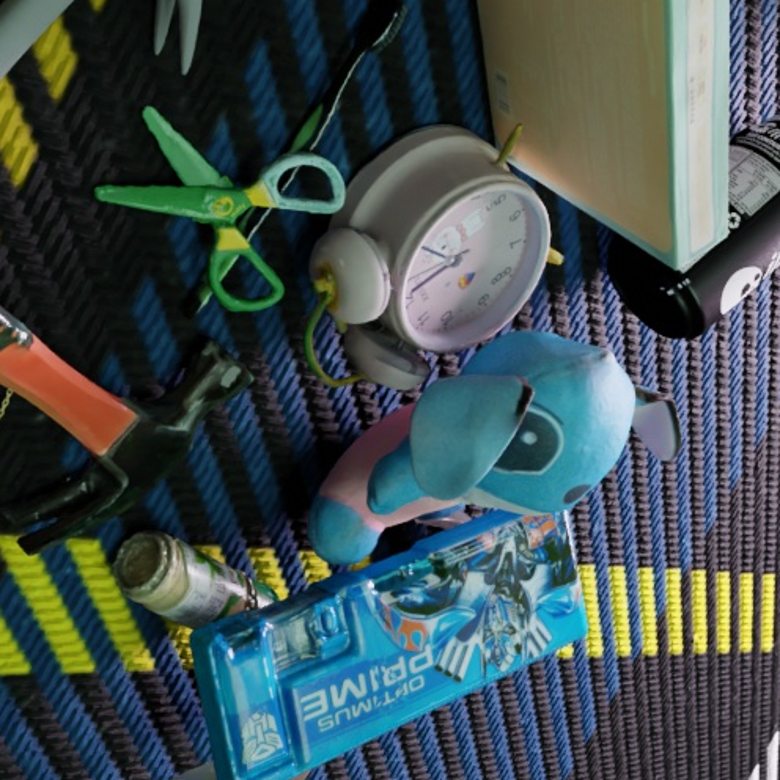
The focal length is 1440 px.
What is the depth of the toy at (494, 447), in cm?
80.2
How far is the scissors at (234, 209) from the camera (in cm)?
67.4
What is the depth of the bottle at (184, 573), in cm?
78.1
